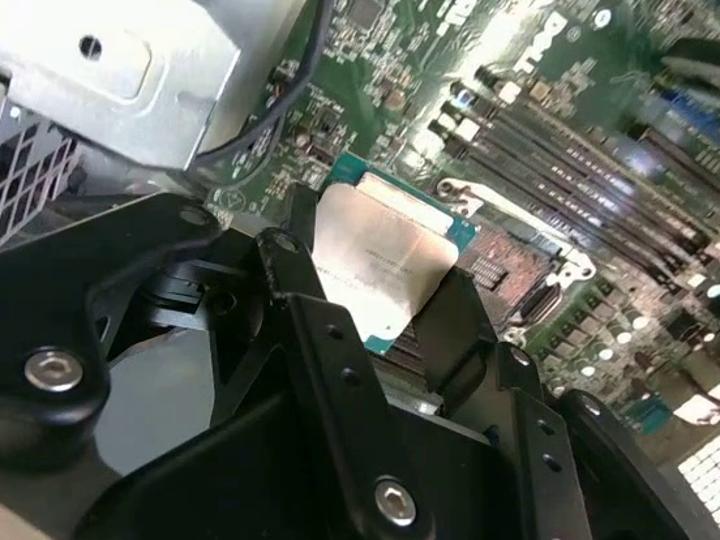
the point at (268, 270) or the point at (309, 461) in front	the point at (309, 461)
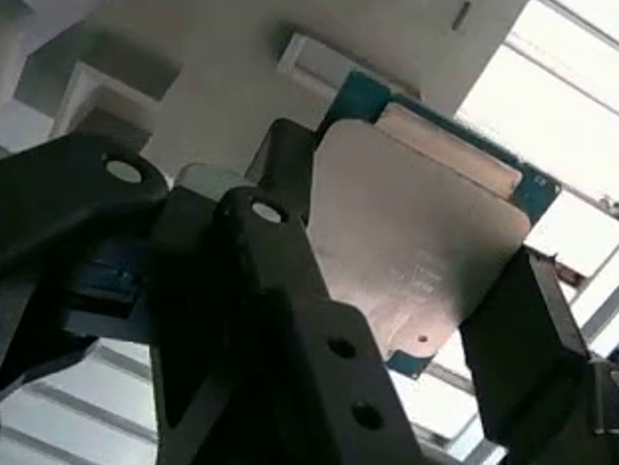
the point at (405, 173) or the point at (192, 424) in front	the point at (192, 424)
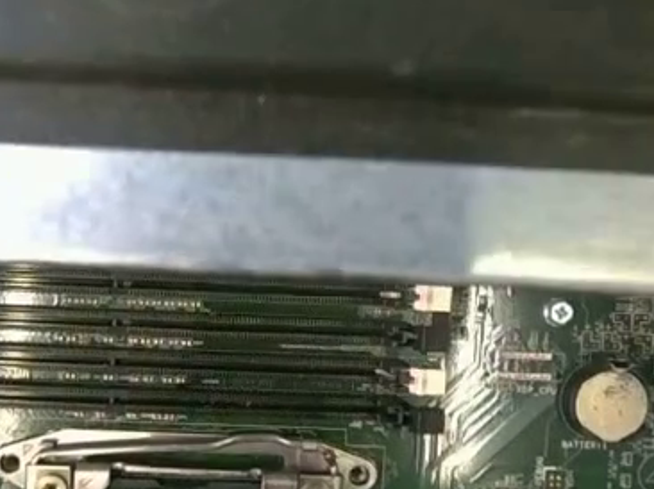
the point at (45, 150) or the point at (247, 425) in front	the point at (45, 150)
